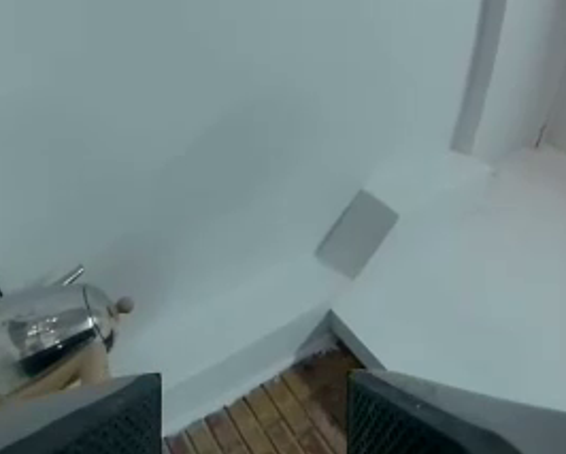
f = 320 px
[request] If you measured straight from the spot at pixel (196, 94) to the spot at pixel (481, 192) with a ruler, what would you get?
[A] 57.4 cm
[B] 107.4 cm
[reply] B
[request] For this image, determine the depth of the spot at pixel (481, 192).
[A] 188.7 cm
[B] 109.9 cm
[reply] B
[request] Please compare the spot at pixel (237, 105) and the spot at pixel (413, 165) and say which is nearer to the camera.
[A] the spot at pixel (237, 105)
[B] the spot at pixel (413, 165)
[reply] A
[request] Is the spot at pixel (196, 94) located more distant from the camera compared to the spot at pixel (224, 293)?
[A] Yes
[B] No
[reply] B
